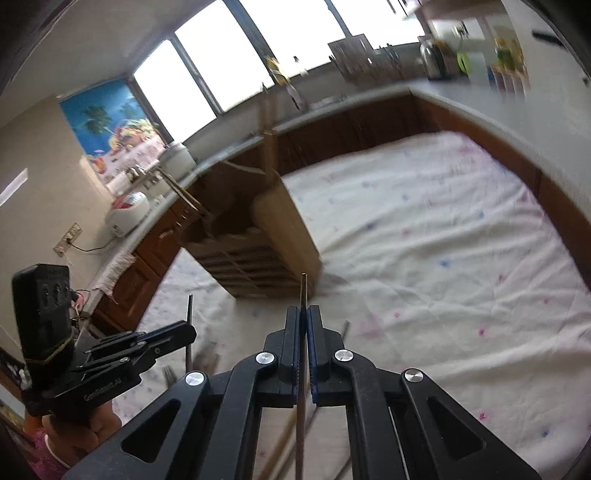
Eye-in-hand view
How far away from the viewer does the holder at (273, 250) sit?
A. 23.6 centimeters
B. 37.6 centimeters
A. 23.6 centimeters
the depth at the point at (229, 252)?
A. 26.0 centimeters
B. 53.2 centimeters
A. 26.0 centimeters
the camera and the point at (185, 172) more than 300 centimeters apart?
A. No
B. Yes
A. No
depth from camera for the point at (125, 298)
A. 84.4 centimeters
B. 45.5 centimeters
A. 84.4 centimeters
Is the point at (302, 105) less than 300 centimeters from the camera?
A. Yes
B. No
A. Yes
